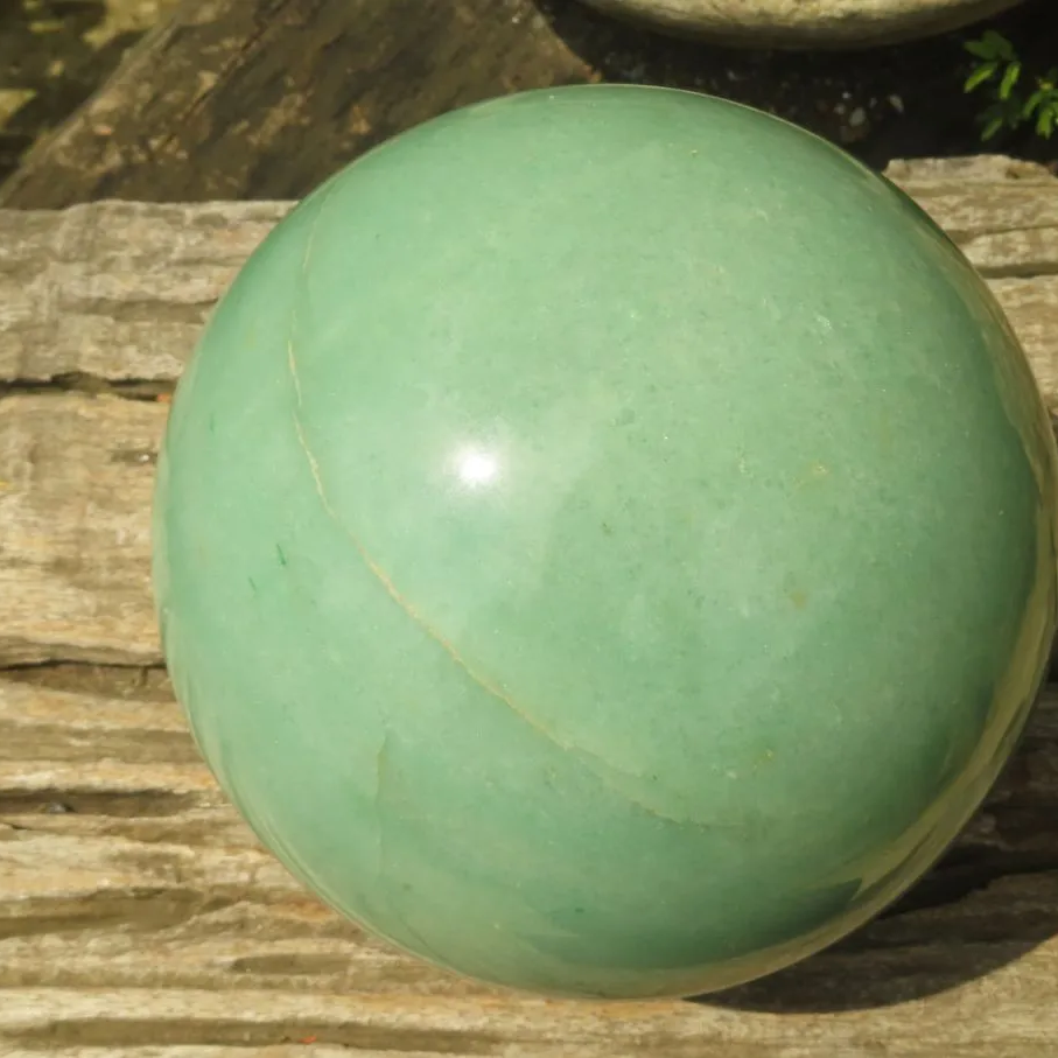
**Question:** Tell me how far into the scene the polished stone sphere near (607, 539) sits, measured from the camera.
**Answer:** 29 cm

